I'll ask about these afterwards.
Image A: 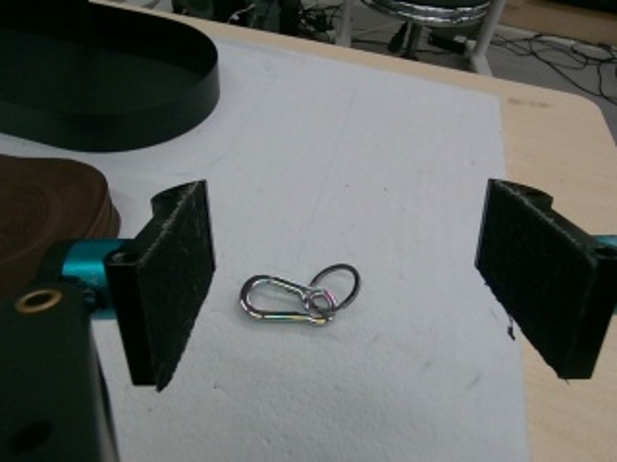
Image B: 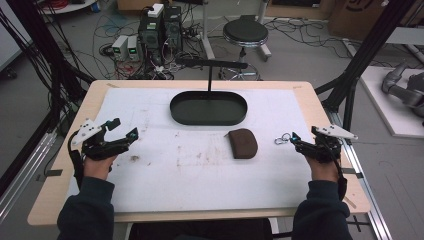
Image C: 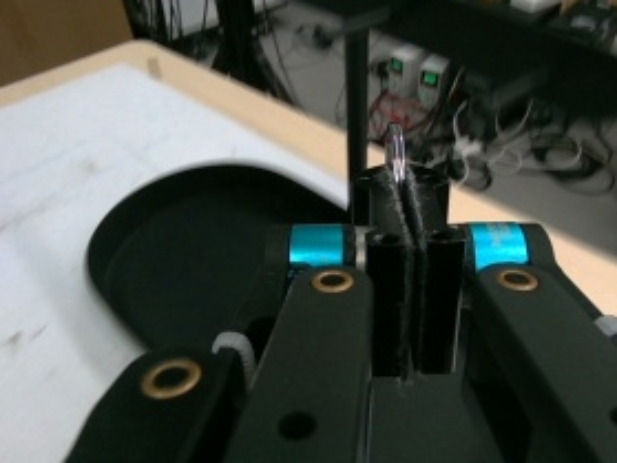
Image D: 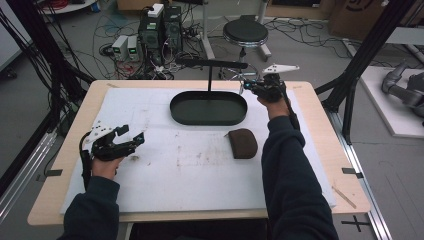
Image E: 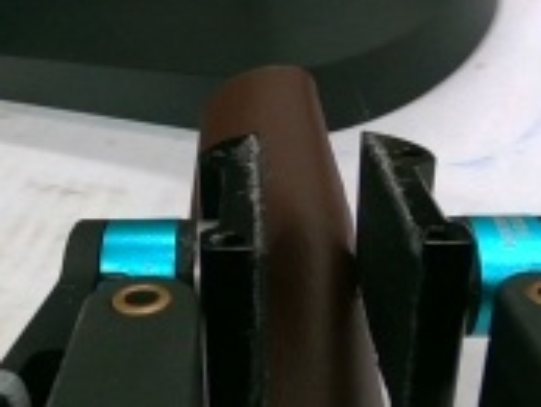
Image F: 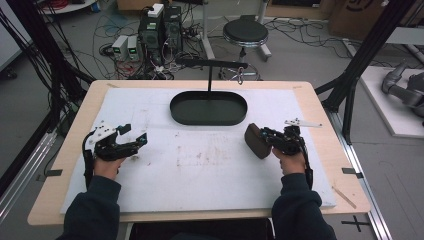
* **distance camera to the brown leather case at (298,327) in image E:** 0.105 metres.
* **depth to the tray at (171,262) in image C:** 0.343 metres.
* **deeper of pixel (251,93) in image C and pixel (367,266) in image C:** Pixel (251,93) in image C.
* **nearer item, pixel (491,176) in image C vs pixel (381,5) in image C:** Pixel (381,5) in image C.
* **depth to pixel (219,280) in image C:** 0.327 metres.
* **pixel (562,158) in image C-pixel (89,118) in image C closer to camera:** Pixel (89,118) in image C.
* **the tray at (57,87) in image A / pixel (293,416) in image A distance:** 0.307 metres.
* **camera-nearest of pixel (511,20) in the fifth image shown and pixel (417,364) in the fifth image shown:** Pixel (417,364) in the fifth image shown.
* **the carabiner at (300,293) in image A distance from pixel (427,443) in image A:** 0.089 metres.
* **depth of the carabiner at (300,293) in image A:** 0.215 metres.
